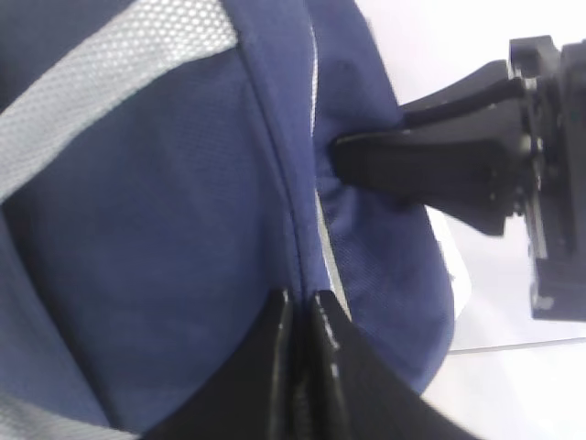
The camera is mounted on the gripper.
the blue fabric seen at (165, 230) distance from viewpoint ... 11.8 centimetres
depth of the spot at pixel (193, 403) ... 6.9 centimetres
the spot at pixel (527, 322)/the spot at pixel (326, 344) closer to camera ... the spot at pixel (326, 344)
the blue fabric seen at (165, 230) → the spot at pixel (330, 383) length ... 6.2 centimetres
